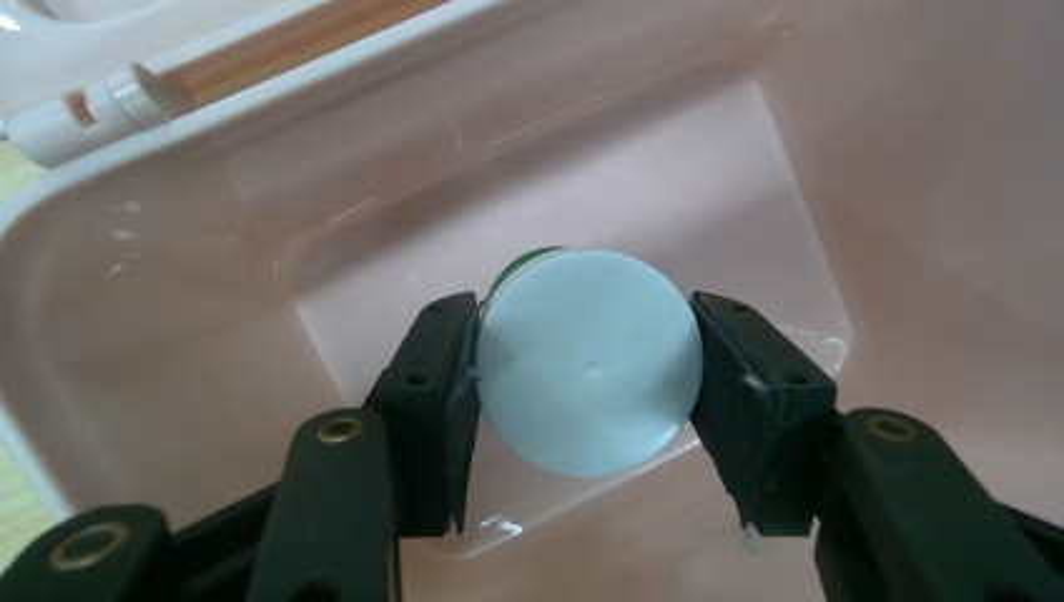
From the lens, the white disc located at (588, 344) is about 9.0cm away.
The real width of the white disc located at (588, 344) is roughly 3.7cm.
